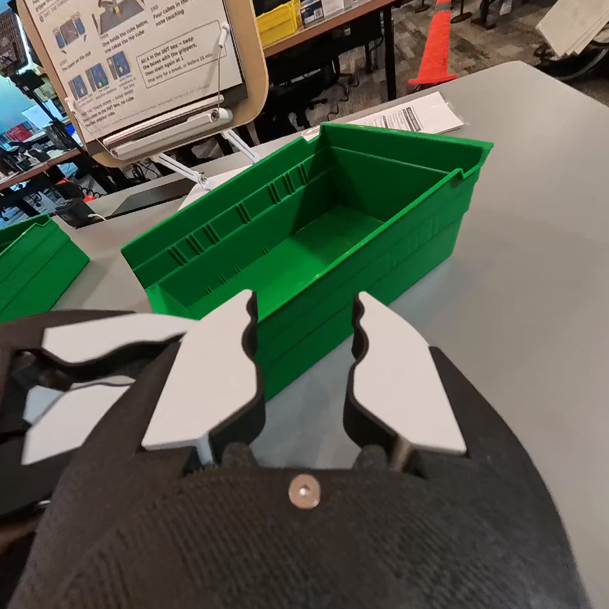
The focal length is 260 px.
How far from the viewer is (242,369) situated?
8.2 cm

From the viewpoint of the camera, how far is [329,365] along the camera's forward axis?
0.235 m

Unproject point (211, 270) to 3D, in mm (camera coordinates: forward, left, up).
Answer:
(341, 118, 44)

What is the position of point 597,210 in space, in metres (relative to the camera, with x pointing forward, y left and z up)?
(0.248, -0.276, 0.088)

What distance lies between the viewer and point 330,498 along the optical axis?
0.161 feet

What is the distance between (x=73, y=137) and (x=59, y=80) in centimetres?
201.0

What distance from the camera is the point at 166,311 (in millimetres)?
278

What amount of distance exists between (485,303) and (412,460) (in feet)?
0.697

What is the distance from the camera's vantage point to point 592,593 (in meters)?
0.120

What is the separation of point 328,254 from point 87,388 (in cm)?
26.2

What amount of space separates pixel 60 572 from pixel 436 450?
0.074 m

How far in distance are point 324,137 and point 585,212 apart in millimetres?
283

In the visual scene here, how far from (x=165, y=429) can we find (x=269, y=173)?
0.320 m

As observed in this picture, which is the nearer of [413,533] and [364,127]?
[413,533]

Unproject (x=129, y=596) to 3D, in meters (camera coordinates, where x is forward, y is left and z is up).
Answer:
(0.038, 0.025, -0.042)

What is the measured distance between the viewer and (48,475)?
98mm

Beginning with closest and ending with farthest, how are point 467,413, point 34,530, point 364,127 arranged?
point 467,413, point 34,530, point 364,127

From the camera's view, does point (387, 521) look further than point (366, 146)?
No

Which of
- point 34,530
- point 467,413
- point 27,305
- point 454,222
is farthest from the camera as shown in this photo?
point 27,305

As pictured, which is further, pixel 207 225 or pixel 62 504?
pixel 207 225

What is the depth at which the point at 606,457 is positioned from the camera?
0.146 meters

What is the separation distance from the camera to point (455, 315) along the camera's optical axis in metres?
0.228

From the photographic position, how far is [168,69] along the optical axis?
1.177ft
